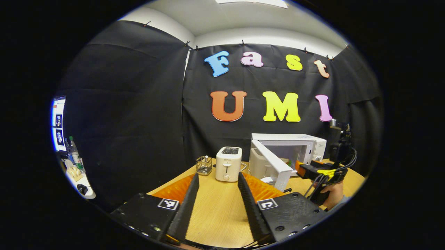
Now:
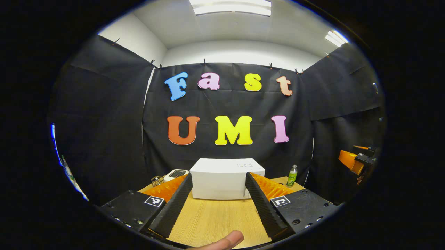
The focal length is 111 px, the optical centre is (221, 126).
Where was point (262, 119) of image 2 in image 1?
[307, 97]
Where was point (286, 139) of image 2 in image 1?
[330, 118]
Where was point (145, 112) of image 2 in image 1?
[185, 89]
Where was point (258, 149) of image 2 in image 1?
[306, 127]
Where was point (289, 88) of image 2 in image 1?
[325, 71]
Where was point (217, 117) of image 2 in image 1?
[265, 92]
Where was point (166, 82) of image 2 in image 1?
[206, 60]
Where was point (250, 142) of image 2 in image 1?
[298, 119]
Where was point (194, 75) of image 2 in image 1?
[234, 53]
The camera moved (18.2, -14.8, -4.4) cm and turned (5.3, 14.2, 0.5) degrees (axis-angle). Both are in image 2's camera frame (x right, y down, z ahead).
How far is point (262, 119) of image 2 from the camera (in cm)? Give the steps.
In image 1: (307, 97)
Lens distortion: too large to triangulate
Depth by eye ≈ 96.9 cm
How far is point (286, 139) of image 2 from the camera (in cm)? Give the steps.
In image 1: (330, 118)
Lens distortion: too large to triangulate
Depth by eye ≈ 92.2 cm
